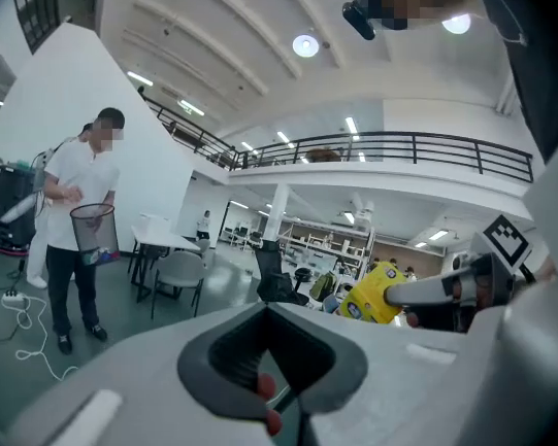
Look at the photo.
Looking through the camera, the spot at pixel (x=223, y=130) is about 20 ft away.
Looking through the camera, the spot at pixel (x=317, y=124) is about 17 ft away.
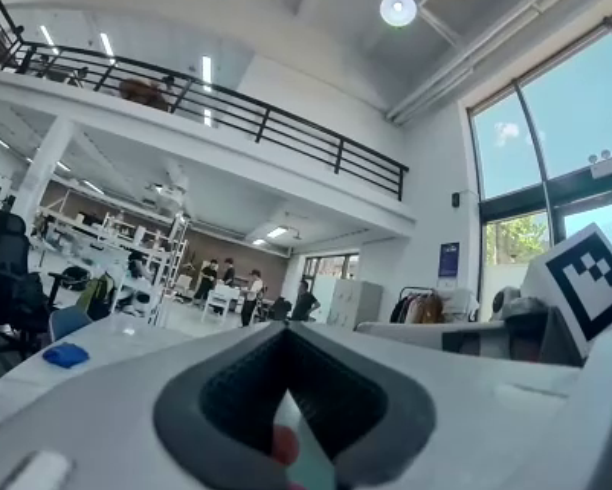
Looking through the camera, the spot at pixel (x=363, y=310) is about 12 ft away.
Looking through the camera, the spot at pixel (x=405, y=32) is about 9 ft away.
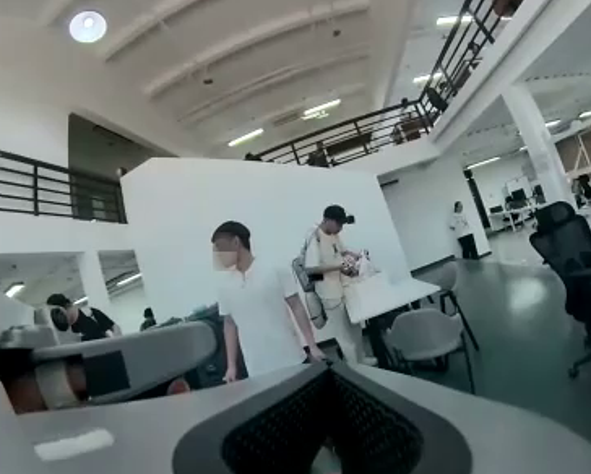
Looking through the camera, the spot at pixel (x=270, y=99) is about 21 ft away.
Looking through the camera, the spot at pixel (x=231, y=81) is about 18 ft away.
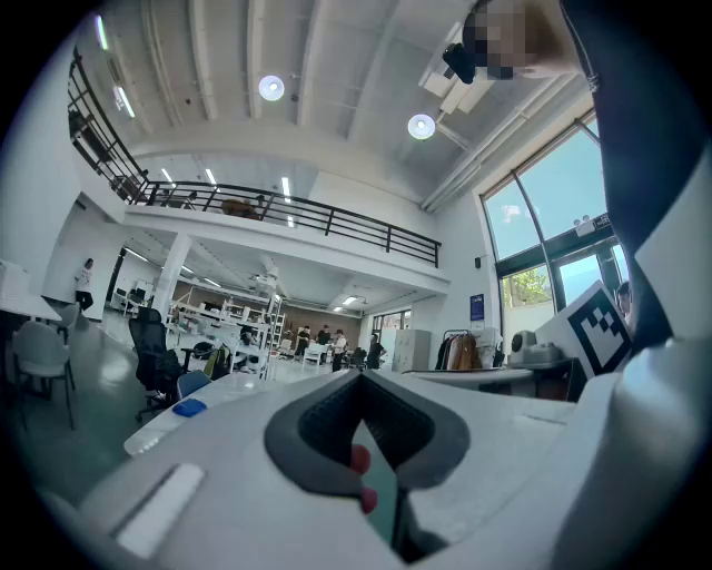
Looking through the camera, the spot at pixel (x=253, y=356) is about 7 ft away.
Looking through the camera, the spot at pixel (x=432, y=287) is about 10 ft away.
